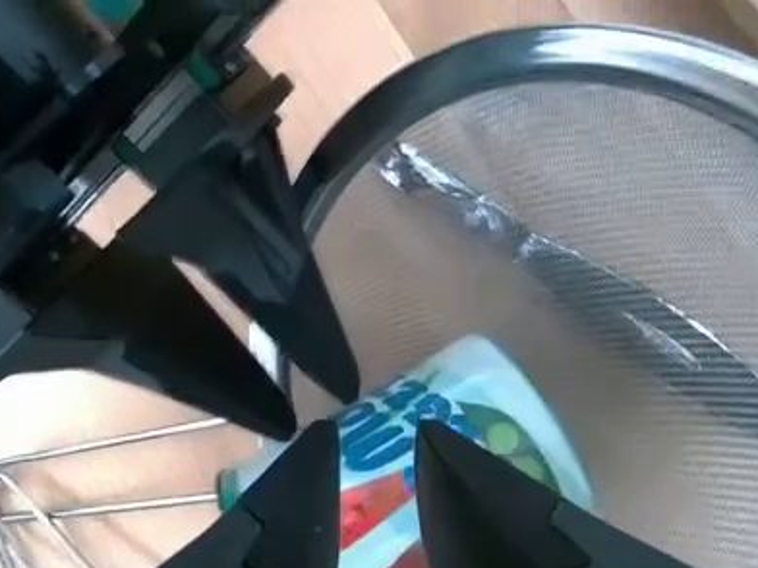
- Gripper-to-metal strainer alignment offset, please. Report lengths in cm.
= right by 10.0 and up by 3.6
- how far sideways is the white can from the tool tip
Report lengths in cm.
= right by 2.5
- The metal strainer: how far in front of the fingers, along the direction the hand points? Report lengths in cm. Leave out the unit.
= 7.6
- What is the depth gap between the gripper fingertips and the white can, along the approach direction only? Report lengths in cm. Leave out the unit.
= 4.7
